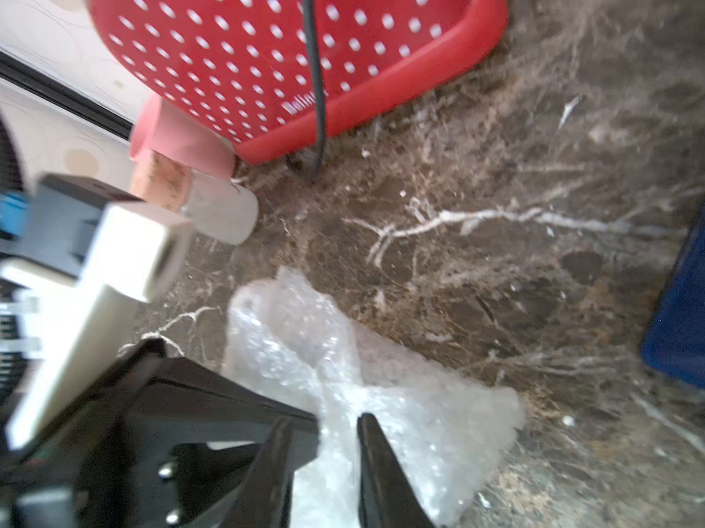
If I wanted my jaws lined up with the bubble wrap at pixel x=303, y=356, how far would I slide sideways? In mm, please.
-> left by 11 mm
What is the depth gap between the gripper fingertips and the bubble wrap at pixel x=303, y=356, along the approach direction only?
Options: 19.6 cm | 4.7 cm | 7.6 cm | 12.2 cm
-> 4.7 cm
